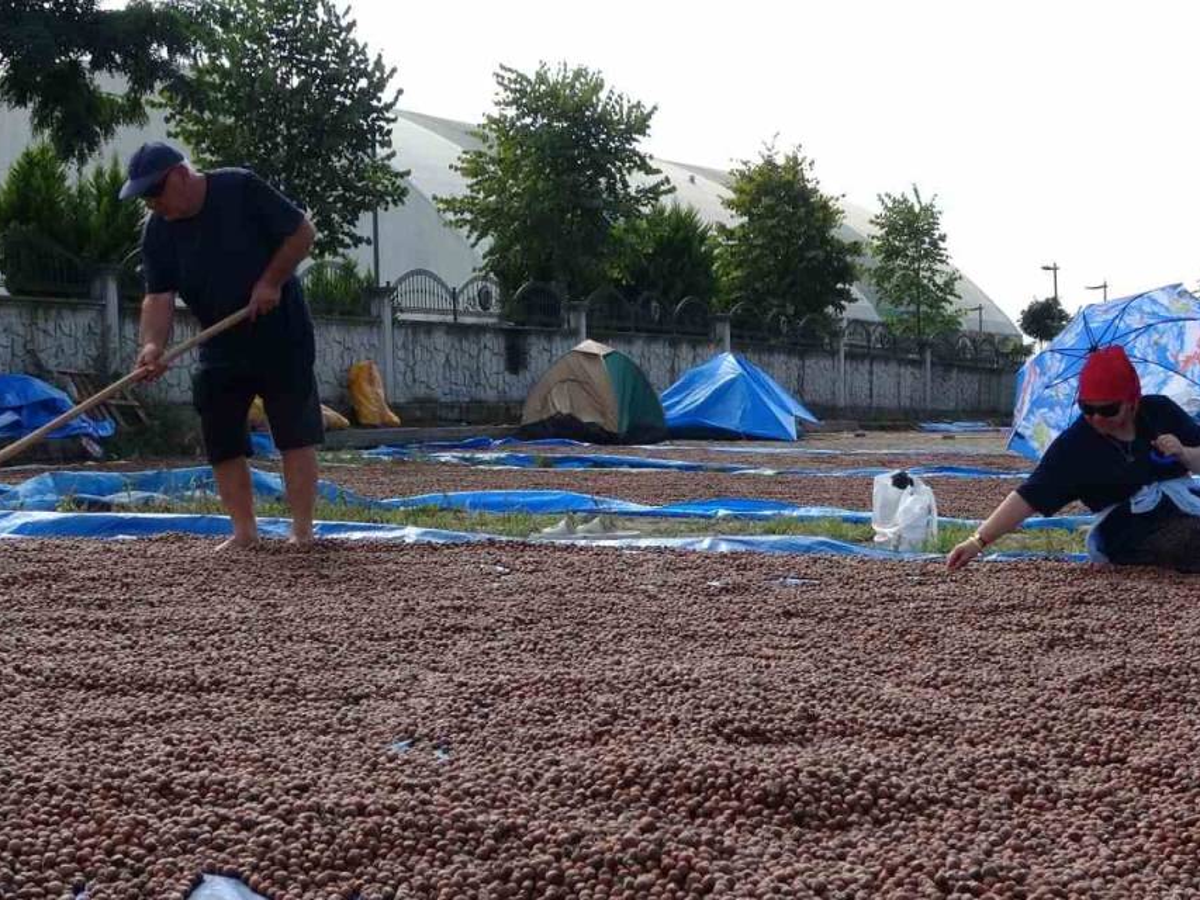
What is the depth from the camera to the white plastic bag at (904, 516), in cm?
574.0
